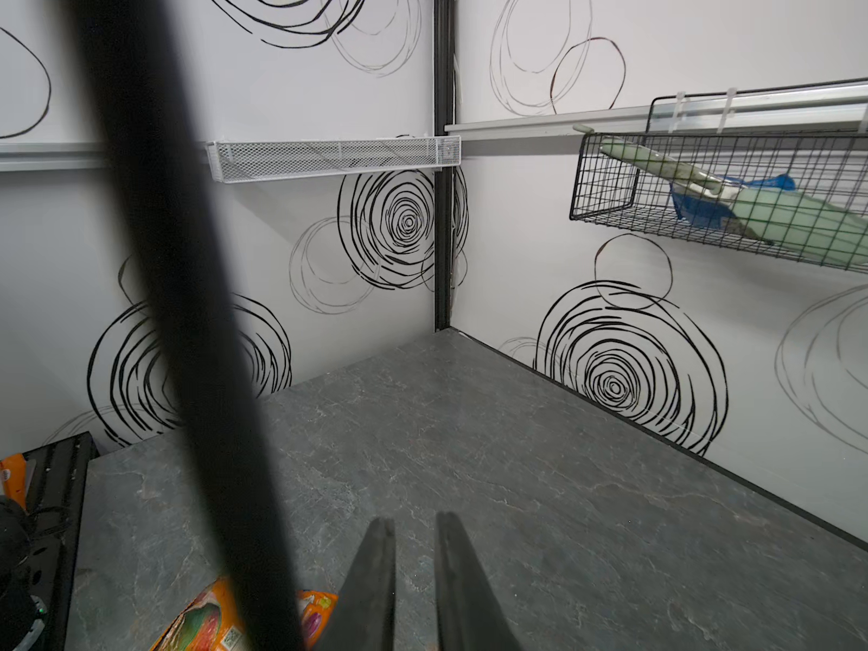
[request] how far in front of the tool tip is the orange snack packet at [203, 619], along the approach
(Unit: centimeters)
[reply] I'd say 10.8 centimeters.
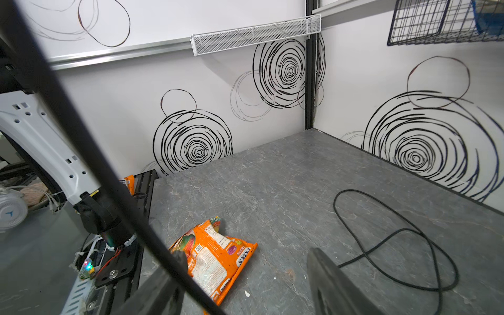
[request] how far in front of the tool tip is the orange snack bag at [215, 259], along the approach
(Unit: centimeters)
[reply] I'd say 14.4 centimeters.
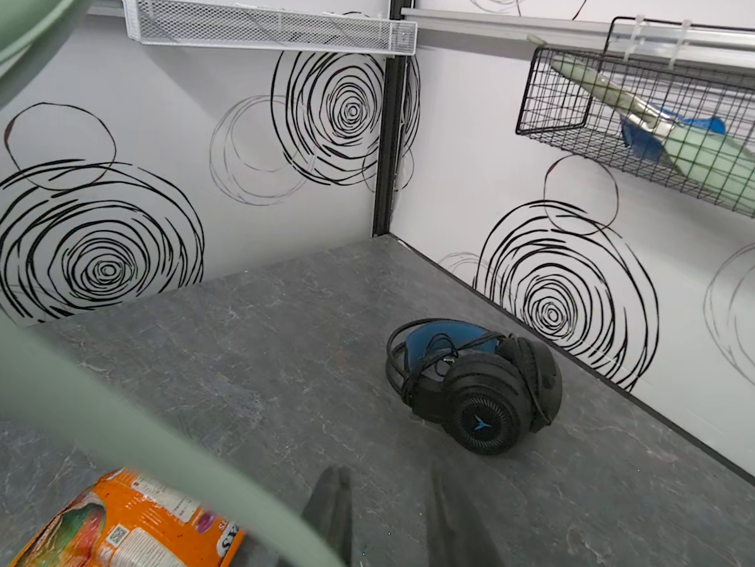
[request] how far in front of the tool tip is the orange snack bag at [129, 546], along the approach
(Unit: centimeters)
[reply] I'd say 12.8 centimeters.
